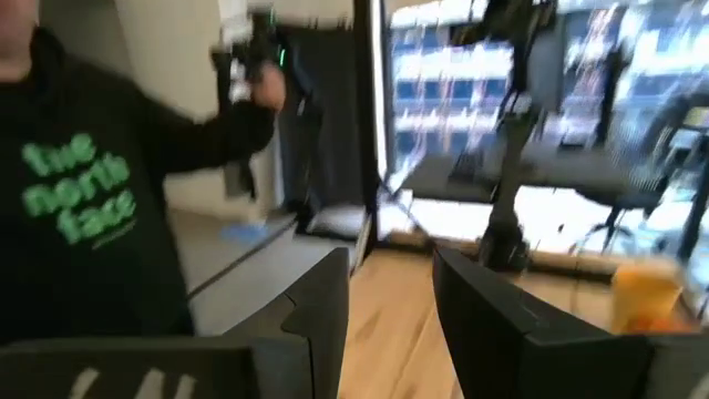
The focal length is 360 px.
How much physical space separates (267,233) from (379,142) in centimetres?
240.8

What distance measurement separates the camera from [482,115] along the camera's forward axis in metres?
3.543

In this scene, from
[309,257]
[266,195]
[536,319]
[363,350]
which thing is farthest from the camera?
[266,195]

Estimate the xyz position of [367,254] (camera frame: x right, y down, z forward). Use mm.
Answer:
(18, 158, 1043)

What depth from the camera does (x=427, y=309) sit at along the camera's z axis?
80.3cm

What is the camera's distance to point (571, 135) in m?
1.498

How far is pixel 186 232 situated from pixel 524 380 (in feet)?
11.727

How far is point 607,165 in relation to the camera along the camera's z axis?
1238mm

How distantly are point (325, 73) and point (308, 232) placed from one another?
97.11 inches

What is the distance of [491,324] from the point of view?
6.8 cm

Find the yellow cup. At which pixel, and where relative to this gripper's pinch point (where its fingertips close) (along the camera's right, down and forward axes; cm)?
(643, 293), offset (44.3, 13.2, 46.2)

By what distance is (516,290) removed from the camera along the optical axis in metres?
0.075

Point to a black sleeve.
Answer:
(208,144)

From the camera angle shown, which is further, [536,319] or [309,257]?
[309,257]

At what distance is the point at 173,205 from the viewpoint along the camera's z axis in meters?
3.537

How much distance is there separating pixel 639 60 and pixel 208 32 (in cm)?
350.8

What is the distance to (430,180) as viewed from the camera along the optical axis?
1.435m

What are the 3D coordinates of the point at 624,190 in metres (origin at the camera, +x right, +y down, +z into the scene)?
(0.791, -0.029, 1.069)

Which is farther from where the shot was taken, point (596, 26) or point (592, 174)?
point (596, 26)
